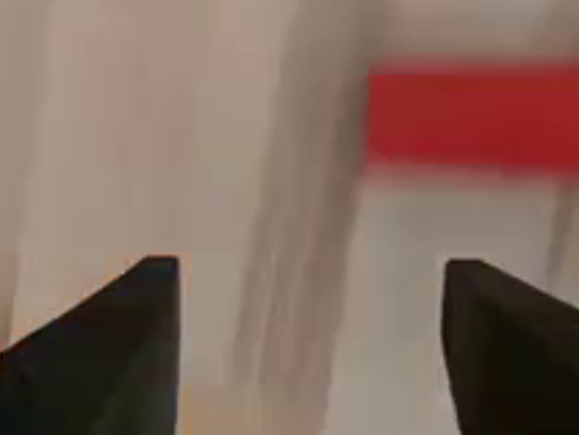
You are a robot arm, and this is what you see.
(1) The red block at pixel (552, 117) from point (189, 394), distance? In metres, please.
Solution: ~0.118 m
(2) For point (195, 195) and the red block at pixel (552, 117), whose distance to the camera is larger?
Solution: Point (195, 195), I'd say.
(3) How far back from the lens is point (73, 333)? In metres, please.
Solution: 0.083 m or so.
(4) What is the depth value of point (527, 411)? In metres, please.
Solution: It's 0.088 m away.
